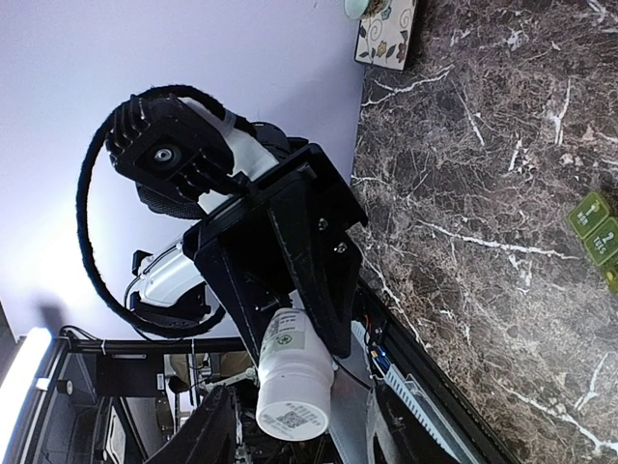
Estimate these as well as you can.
TCP lateral offset to the white cap seen at (293, 413) (centimetres; use signs: + is left): +0.3
TCP lateral offset to the white pill bottle (centimetres; use signs: + is left): +0.2
vertical end effector jog to the white cap seen at (293, 413) in wrist frame (centimetres; positive means down): +0.8
TCP approach offset of the white pill bottle (centimetres): 1.4
